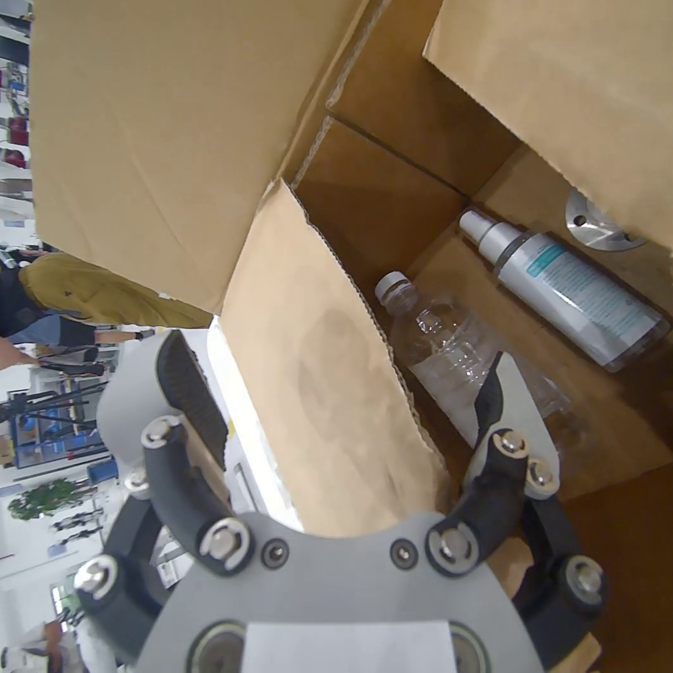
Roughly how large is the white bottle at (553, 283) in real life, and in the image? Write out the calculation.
Actual size ≈ 13.8 cm
Edge pixels: (462, 216), (644, 350)
Size in the image = √((644 − 462)² + (350 − 216)²) = 226 px
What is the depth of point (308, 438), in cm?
15.6
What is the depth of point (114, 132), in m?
0.137
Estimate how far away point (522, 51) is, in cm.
9.6
